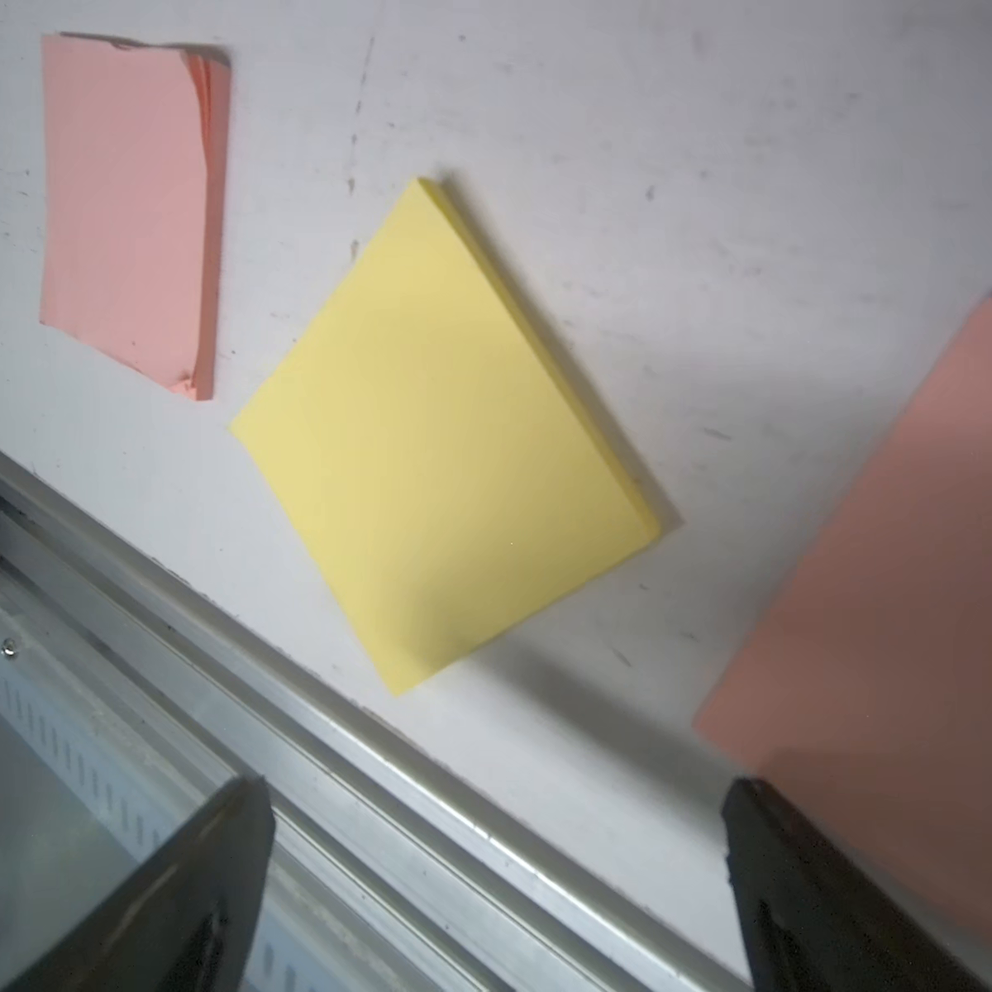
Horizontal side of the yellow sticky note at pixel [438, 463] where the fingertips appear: right
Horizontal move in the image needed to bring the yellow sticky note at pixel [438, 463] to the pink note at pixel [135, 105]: left.
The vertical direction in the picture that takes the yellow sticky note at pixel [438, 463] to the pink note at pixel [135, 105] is up.
